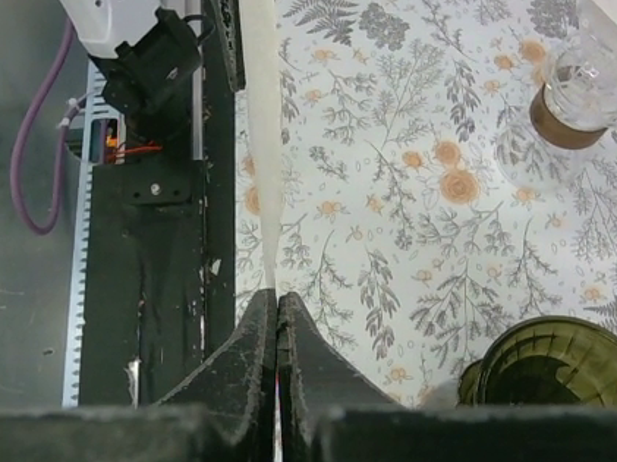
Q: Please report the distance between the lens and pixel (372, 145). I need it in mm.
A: 618 mm
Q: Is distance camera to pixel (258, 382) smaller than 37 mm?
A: no
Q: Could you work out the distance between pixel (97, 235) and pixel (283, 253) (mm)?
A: 186 mm
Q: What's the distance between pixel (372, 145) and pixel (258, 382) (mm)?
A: 548 mm
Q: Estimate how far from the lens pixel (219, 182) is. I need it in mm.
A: 598 mm
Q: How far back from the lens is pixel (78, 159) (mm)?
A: 597 mm
